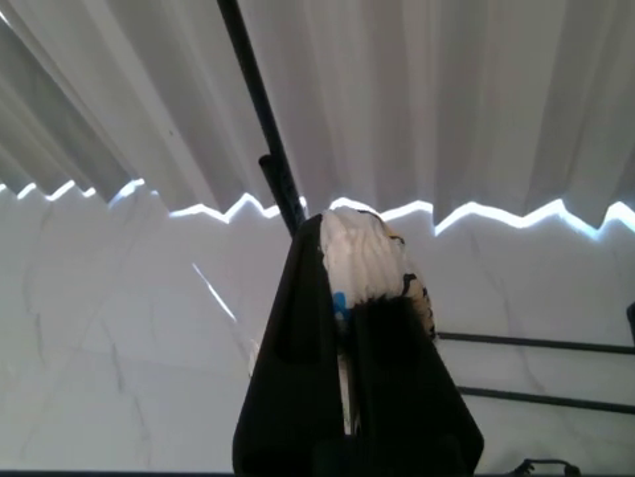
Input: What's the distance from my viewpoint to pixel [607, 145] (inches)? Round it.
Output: Approximately 44in
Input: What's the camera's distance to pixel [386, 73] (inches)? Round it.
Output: Approximately 43in
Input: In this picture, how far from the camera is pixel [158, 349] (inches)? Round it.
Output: Approximately 52in
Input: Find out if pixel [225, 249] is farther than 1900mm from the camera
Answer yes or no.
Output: No
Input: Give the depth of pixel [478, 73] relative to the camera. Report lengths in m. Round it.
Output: Approximately 1.06m
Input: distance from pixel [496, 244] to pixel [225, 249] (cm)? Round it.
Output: Approximately 88cm
